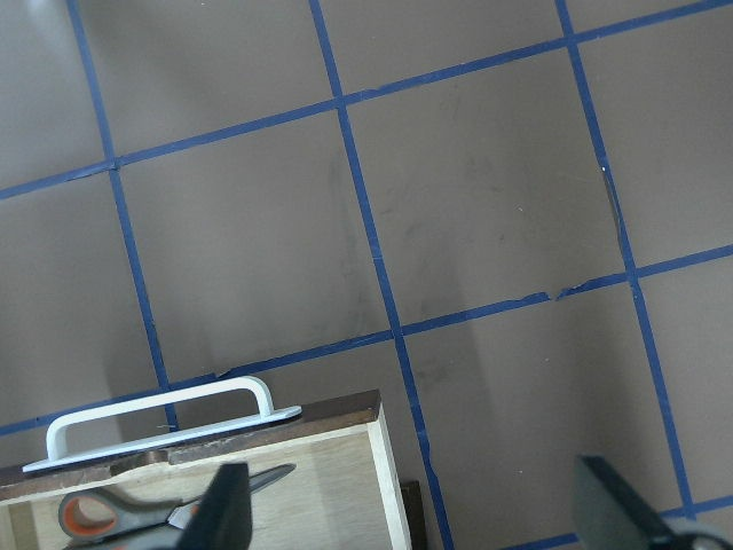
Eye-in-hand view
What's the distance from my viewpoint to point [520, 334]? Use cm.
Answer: It's about 53.1 centimetres away.
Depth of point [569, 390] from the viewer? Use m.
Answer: Point [569, 390] sits about 0.529 metres away.
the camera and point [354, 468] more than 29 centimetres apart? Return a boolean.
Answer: true
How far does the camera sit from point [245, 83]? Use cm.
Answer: Estimated at 54.3 centimetres.
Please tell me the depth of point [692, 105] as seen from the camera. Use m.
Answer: I'd say 0.524 metres.
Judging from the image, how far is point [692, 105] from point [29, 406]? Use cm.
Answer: Best guess: 74.3 centimetres.
